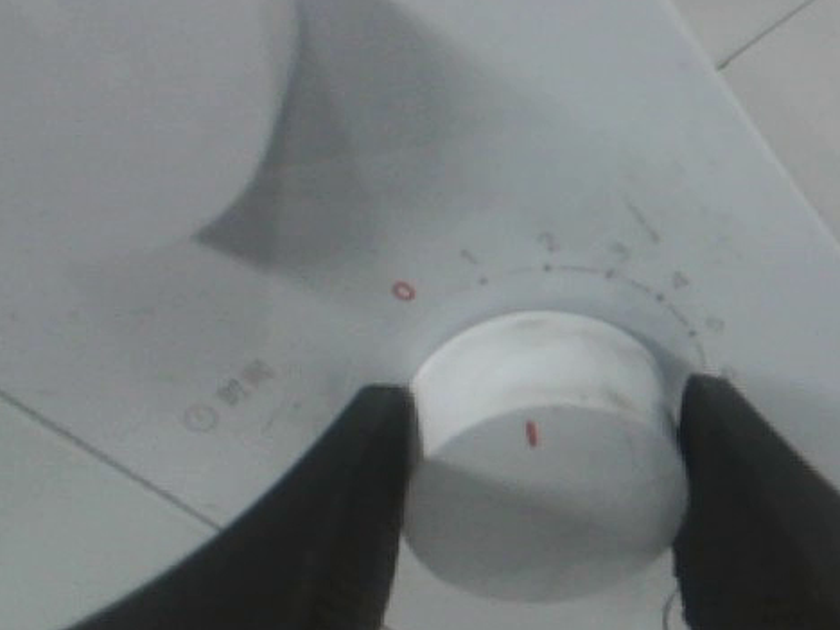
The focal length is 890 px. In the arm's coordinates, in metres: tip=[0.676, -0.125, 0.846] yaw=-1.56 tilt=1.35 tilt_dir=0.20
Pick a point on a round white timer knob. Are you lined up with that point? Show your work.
Round white timer knob: at (550, 487)
Where the gripper would land if lowered straight down: (532, 448)
Gap right in the image ≈ 0.006 m
Gap up in the image ≈ -0.010 m
Image right, in the arm's axes = (cos(yaw), sin(yaw)) = (cos(-1.56), sin(-1.56)) = (0.011, -1.000)
Image up, in the arm's axes = (-sin(yaw), cos(yaw)) = (1.000, 0.011)
Move = gap right * image right + gap up * image up = 0.006 * (0.011, -1.000) + (-0.010) * (1.000, 0.011) = (-0.010, -0.006) m
New position = tip + move = (0.676, -0.125) + (-0.010, -0.006) = (0.666, -0.131) m
Length of the move = sqrt((-0.010)^2 + (-0.006)^2) = 0.012 m
Lined up (within 0.02 m)? 0.012 < 0.02, so yes
